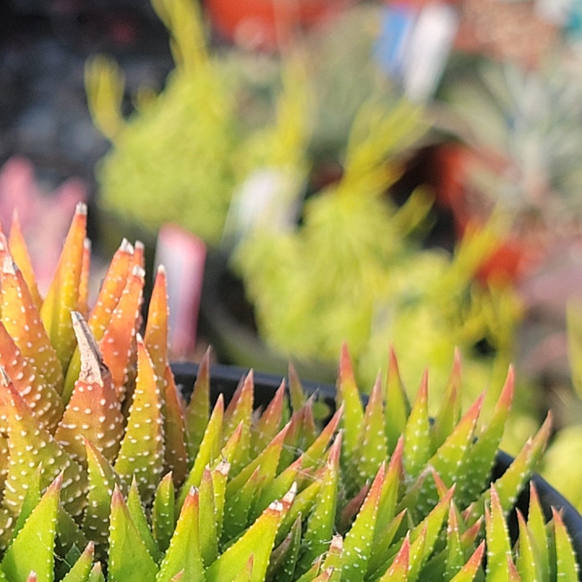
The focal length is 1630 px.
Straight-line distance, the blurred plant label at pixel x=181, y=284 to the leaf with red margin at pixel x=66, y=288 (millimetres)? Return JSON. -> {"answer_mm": 177}
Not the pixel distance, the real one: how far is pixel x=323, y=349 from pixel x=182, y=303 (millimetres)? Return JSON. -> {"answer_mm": 58}
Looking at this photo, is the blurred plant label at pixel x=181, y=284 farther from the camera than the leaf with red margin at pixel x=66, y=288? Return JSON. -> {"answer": true}
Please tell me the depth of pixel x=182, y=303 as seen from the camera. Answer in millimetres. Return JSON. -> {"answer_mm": 434}
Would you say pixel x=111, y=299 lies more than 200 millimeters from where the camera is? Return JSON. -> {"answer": true}
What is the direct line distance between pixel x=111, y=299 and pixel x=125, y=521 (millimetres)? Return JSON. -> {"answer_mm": 39}
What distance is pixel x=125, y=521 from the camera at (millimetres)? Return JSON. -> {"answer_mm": 233}
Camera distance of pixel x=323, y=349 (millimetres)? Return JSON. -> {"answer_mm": 473}
